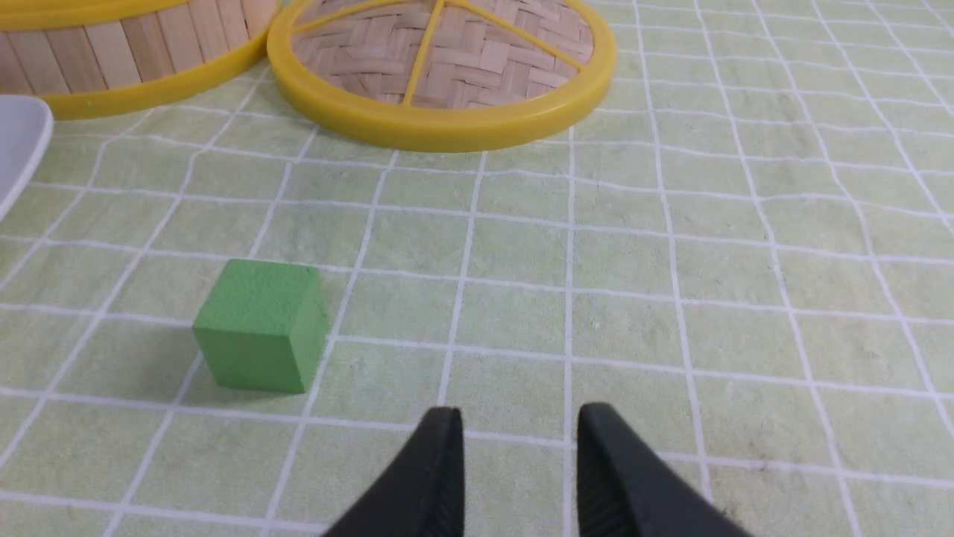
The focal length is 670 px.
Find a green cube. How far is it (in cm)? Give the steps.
Location: (259, 327)
Endpoints: (195, 319), (326, 332)
Size in the image = √((326 - 195)² + (332 - 319)²) = 132 px
Physical size ≈ 4.9 cm
Depth = focal length · physical size / size in the image = 670 · 4.9 / 132 = 24.9 cm
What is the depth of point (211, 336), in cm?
23.3
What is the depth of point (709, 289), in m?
0.30
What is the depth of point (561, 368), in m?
0.27
